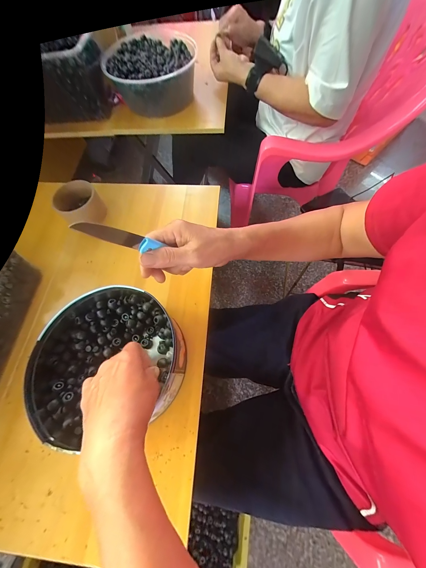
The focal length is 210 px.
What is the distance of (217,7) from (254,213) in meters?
1.26

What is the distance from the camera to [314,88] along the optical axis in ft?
1.59

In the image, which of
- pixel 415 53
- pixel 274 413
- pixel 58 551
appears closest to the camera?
pixel 58 551

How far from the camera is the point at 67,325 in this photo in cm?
31.6

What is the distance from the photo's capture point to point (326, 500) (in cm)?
32.0

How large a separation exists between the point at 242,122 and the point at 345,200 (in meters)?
0.40

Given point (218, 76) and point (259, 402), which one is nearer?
point (259, 402)

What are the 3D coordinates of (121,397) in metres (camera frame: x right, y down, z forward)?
(-0.086, 0.107, 0.196)

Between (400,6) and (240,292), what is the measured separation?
79.3cm

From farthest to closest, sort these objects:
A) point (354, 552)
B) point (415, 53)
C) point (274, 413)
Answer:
point (415, 53) → point (274, 413) → point (354, 552)

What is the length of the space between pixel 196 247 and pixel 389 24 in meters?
0.55

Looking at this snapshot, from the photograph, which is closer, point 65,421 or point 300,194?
point 65,421

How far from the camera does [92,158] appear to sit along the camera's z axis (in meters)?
1.13

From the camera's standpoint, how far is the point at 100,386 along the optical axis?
21.1 centimetres

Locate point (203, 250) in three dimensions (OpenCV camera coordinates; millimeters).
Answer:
(-12, -40, 250)

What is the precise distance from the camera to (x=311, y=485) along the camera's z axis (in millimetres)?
328

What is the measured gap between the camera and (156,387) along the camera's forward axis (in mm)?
233

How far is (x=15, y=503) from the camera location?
268 mm

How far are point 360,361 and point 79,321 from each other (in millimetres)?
382

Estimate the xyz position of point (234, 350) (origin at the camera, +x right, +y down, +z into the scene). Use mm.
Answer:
(46, 143, 449)

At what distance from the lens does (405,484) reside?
167mm

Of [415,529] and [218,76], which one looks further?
[218,76]

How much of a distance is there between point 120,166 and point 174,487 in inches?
53.80
